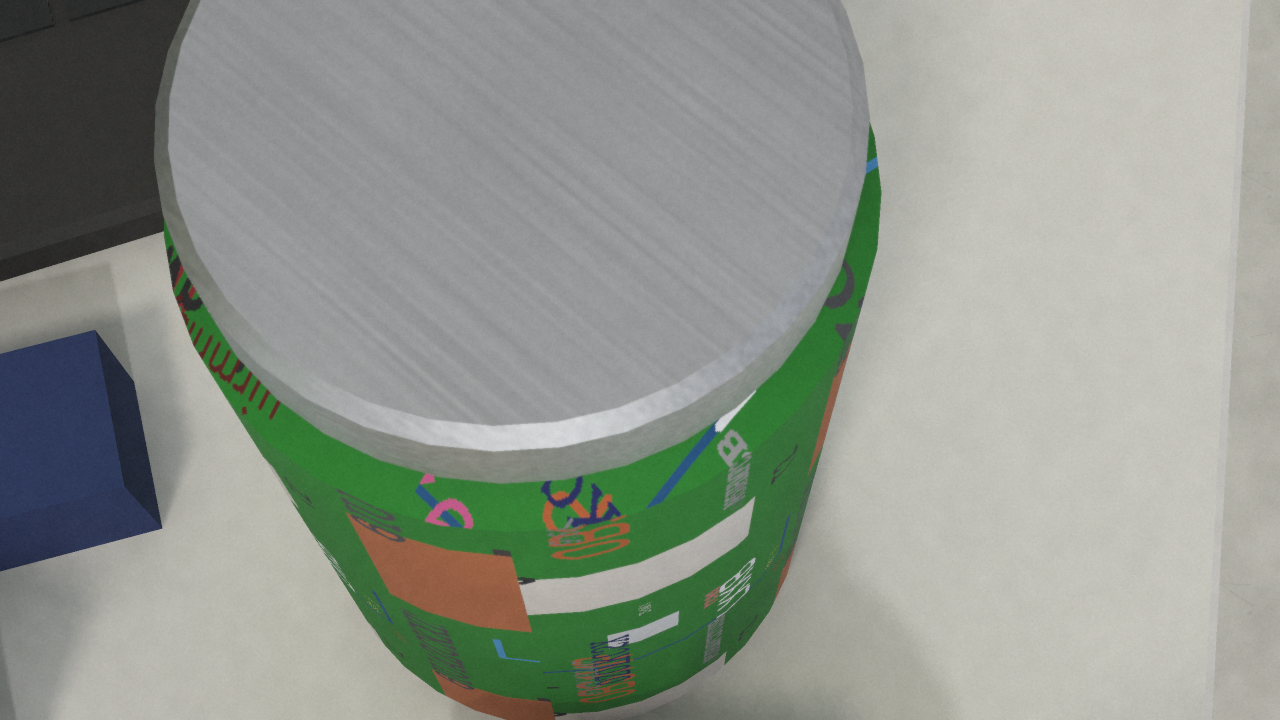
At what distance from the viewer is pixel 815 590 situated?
1.086 feet

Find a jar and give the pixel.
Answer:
(530, 311)

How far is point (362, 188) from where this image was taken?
0.194m

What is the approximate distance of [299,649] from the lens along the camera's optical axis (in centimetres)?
32.8

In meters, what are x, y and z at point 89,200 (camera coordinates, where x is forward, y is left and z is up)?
(0.346, 0.103, 0.030)

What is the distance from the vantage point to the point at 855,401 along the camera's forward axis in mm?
344

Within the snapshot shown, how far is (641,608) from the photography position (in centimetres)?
24.5

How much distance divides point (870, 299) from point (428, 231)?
172mm

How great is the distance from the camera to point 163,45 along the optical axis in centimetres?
35.8

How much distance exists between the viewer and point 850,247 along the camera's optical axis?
210 mm

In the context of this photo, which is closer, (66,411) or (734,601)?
(734,601)

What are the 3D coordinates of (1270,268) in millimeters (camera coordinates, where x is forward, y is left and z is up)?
(1274, -434, 63)

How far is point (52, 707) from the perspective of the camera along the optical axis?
1.063ft

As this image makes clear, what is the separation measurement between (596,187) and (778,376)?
30 millimetres

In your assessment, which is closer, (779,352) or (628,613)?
(779,352)

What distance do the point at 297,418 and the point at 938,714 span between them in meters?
0.160

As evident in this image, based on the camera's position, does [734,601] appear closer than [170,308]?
Yes
